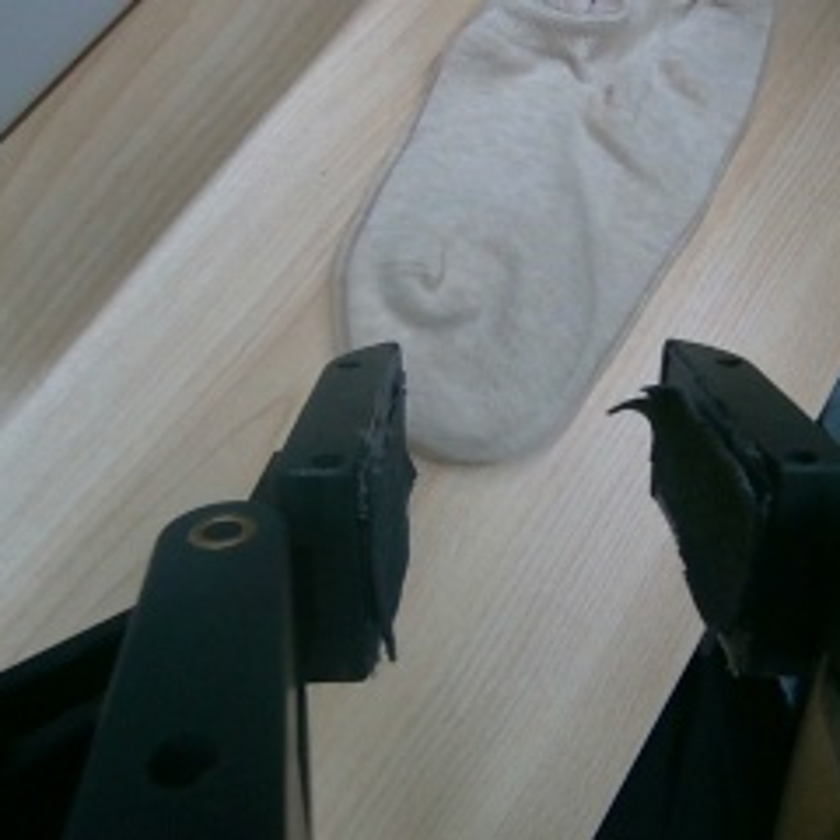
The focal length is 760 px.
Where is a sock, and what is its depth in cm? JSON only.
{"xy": [544, 194], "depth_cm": 21.3}
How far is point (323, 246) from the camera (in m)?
0.201
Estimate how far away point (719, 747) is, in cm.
27.9
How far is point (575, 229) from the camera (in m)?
0.215
